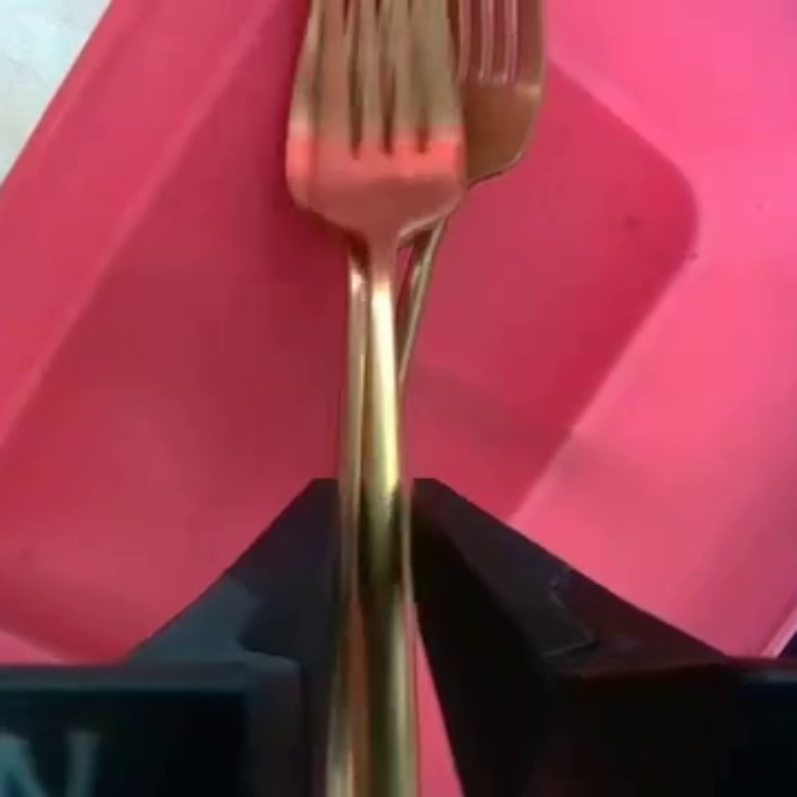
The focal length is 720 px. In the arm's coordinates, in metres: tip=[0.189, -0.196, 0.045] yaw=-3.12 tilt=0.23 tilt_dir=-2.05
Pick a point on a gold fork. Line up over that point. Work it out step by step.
Gold fork: pixel (370, 330)
Spot straight below the gripper: (386, 509)
Gap right in the image ~ 0.000 m
Gap up in the image ~ 0.027 m
Image right, in the arm's axes = (cos(yaw), sin(yaw)) = (cos(-3.12), sin(-3.12)) = (-1.000, -0.022)
Image up, in the arm's axes = (-sin(yaw), cos(yaw)) = (0.022, -1.000)
Move = gap right * image right + gap up * image up = 0.000 * (-1.000, -0.022) + 0.027 * (0.022, -1.000) = (0.001, -0.027) m
Target = tip + move = (0.189, -0.196) + (0.001, -0.027) = (0.190, -0.223) m
Distance to move = sqrt(0.001**2 + (-0.027)**2) = 0.027 m
Lined up already (within 0.02 m)? 0.027 >= 0.02, so no
